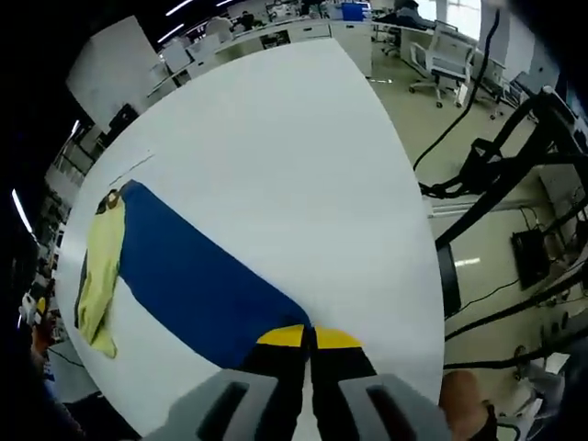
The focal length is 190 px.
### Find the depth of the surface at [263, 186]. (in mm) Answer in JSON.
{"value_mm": 198}

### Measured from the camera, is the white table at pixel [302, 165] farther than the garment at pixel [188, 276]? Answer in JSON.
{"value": true}

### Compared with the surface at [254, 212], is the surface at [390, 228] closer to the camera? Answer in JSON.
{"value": true}

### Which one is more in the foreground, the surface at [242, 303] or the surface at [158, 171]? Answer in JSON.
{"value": "surface at [242, 303]"}

